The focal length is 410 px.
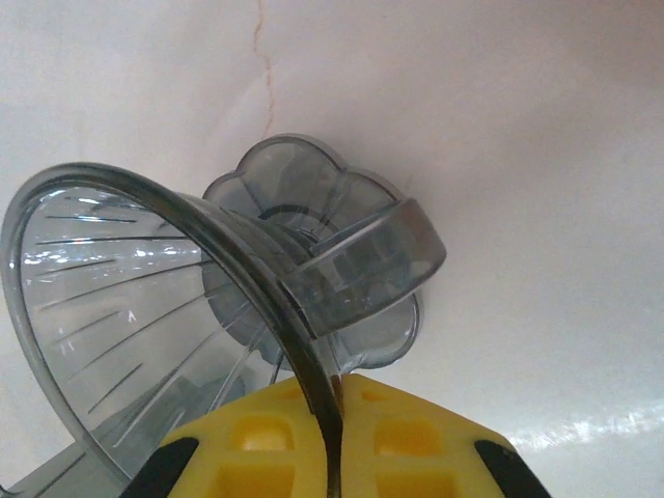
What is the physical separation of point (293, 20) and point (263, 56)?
18 mm

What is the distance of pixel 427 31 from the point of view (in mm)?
129

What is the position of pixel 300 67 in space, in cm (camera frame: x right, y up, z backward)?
(-1.1, 6.7, -15.1)

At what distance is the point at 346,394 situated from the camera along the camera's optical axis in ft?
0.255

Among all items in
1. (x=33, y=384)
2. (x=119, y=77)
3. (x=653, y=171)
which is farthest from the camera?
(x=33, y=384)

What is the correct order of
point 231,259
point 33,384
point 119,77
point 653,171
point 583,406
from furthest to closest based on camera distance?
point 33,384 > point 119,77 > point 583,406 > point 653,171 > point 231,259

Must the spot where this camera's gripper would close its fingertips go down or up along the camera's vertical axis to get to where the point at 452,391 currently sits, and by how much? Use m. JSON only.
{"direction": "down", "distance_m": 0.020}

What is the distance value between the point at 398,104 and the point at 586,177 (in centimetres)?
6.2

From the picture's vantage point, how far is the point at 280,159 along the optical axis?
5.97 inches

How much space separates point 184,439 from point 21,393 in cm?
33.8

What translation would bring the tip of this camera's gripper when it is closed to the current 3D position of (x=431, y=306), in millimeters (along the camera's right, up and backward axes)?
(36, 13, -55)

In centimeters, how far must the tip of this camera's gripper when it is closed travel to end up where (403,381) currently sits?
7.5

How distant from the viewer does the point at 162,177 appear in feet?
0.636

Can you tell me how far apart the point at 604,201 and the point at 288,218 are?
0.100 m

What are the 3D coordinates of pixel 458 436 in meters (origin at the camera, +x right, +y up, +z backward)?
(0.020, -0.030, -0.064)

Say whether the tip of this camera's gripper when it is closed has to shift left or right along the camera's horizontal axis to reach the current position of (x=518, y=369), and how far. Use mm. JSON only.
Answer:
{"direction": "right", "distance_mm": 64}

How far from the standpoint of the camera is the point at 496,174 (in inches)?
5.11

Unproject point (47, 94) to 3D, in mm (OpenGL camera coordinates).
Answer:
(-153, 83, -218)

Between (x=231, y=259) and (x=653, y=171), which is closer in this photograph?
(x=231, y=259)

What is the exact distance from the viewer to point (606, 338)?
4.96 inches

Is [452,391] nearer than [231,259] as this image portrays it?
No

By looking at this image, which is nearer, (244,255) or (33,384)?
(244,255)

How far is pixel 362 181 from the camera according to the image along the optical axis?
0.146 metres

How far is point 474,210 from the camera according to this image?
135 mm

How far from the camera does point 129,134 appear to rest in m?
0.197

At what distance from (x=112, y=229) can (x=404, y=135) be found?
0.097 meters

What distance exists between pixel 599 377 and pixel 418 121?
0.332 feet
